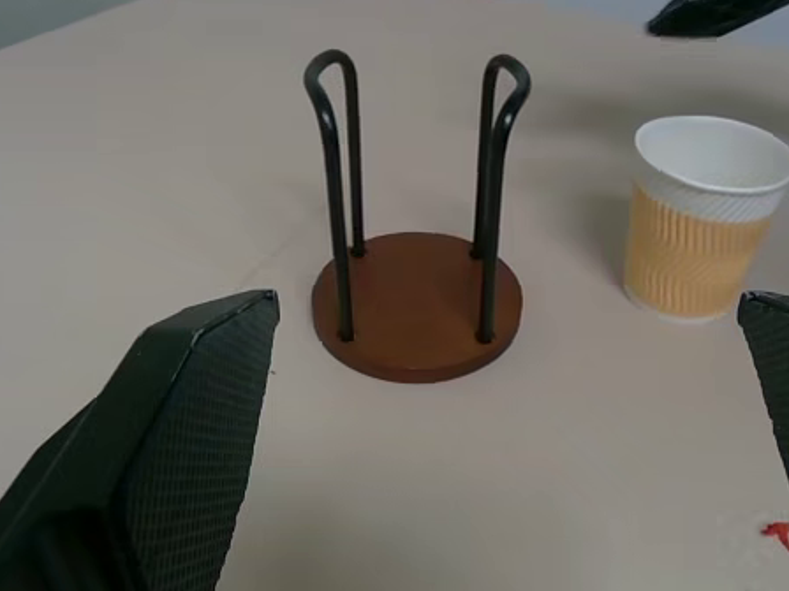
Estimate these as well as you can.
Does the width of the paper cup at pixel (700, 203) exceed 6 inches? No.
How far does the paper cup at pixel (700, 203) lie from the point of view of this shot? The distance from the camera to the paper cup at pixel (700, 203) comes out to 11.6 inches.
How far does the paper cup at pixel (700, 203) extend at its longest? Physically, the paper cup at pixel (700, 203) is about 3.9 inches in length.
